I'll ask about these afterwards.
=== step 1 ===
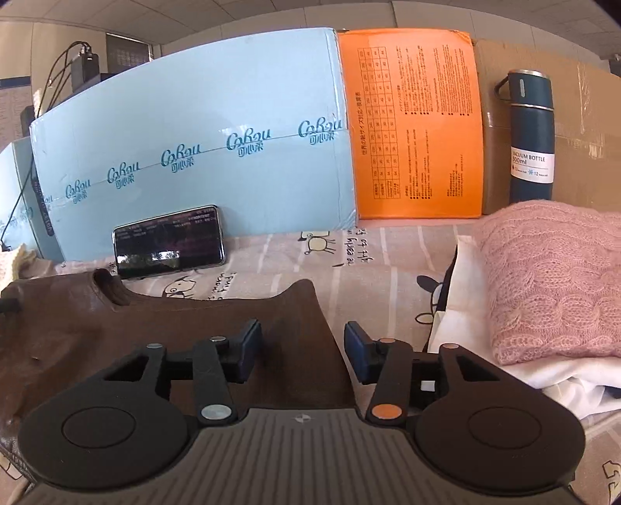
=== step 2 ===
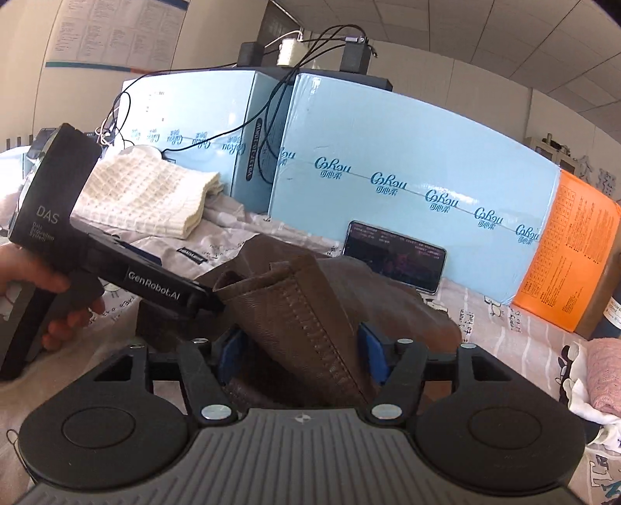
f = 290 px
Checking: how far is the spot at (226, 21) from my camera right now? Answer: 2.158 m.
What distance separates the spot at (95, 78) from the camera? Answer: 1.363 m.
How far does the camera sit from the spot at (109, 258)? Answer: 0.148 m.
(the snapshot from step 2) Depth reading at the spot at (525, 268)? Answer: 0.395 m.
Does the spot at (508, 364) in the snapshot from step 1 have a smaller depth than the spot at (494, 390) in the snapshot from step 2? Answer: No.
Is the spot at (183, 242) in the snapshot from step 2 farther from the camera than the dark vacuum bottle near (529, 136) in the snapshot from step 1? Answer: Yes.
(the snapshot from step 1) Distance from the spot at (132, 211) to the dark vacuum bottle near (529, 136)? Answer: 0.525 m.
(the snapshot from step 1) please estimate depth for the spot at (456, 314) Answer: 0.159 m.
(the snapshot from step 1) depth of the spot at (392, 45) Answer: 0.302 m.
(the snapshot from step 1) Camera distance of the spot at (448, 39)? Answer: 0.273 m.
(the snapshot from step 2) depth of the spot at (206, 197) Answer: 0.476 m.
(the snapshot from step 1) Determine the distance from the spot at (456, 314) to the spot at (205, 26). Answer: 4.553 m.
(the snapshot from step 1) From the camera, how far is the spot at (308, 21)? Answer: 2.915 m.
